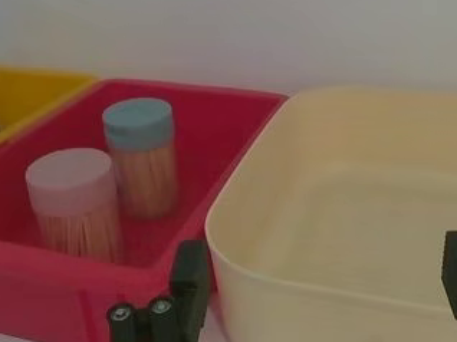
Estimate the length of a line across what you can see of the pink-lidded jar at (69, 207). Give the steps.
Actual span ≈ 4.6 cm
Edge pixels: (35, 211), (116, 202)
Apparent span = sqrt((116 - 35)^2 + (211 - 202)^2) = 81 px
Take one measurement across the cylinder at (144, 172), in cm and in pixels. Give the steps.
Actual span ≈ 8.9 cm
Edge pixels: (136, 100), (150, 217)
Apparent span = sqrt((150 - 136)^2 + (217 - 100)^2) = 118 px
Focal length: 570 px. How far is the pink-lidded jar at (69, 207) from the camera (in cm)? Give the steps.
Distance = focal length * actual span / apparent span = 570 * 4.6 / 81 = 32.4 cm
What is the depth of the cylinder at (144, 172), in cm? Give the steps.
Distance = focal length * actual span / apparent span = 570 * 8.9 / 118 = 43.0 cm
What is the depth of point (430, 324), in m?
0.237
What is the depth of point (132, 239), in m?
0.414
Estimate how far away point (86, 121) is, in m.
0.479
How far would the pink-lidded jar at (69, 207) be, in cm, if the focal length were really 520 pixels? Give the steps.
Distance = focal length * actual span / apparent span = 520 * 4.6 / 81 = 29.5 cm
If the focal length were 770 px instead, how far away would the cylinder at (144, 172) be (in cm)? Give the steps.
Distance = focal length * actual span / apparent span = 770 * 8.9 / 118 = 58.1 cm
